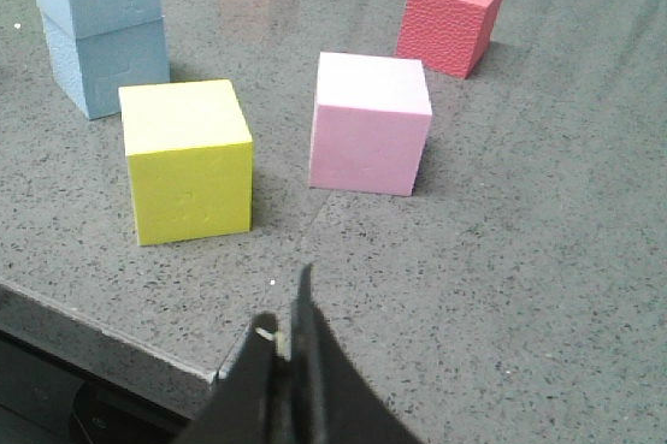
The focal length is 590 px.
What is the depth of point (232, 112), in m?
0.305
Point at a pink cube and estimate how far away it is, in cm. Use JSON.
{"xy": [371, 108], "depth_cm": 32.0}
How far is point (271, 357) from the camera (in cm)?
9.4
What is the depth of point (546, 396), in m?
0.262
